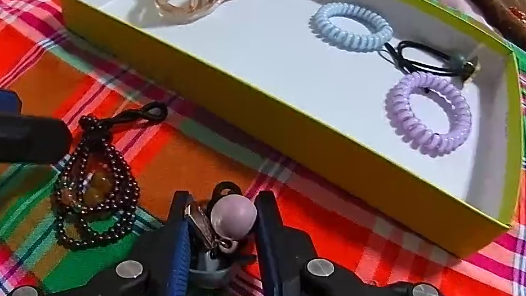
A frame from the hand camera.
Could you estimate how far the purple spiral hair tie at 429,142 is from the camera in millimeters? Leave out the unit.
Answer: 152
